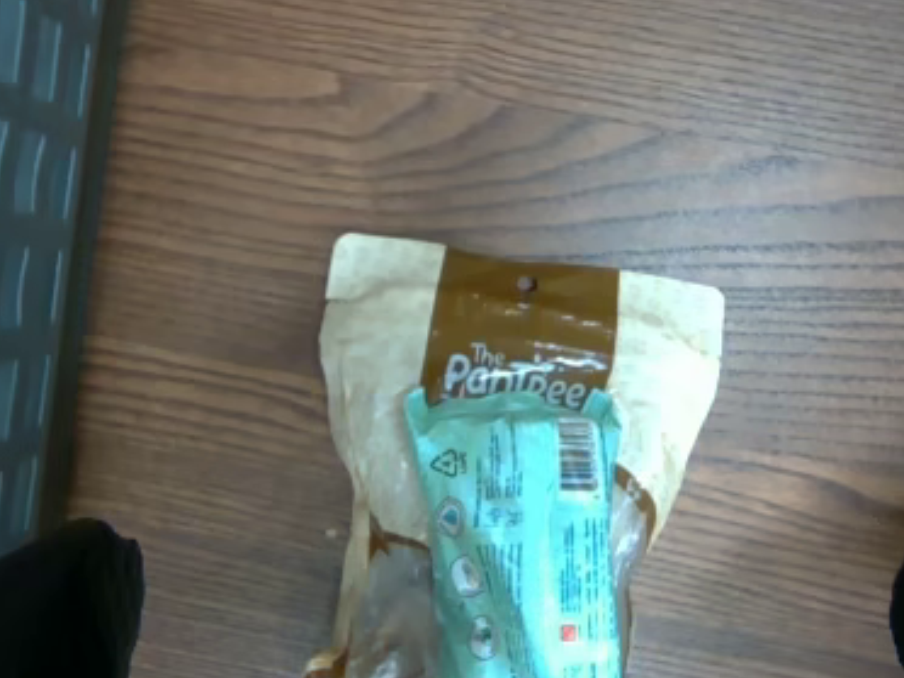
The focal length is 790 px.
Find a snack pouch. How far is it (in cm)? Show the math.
Position in the image: (572, 343)
Edge pixels: (350, 480), (669, 509)
Apparent size = sqrt((669 - 350)**2 + (509 - 480)**2) = 320 px
Real size ~ 12.3 cm
Depth = focal length * real size / apparent size = 790 * 12.3 / 320 = 30.4 cm
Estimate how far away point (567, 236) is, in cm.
31.6
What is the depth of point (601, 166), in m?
0.316
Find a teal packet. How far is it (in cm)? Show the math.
Position in the image: (513, 453)
Edge pixels: (434, 558), (612, 554)
Apparent size = sqrt((612 - 434)**2 + (558 - 554)**2) = 178 px
Real size ~ 6.0 cm
Depth = focal length * real size / apparent size = 790 * 6.0 / 178 = 26.6 cm
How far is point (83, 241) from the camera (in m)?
0.301
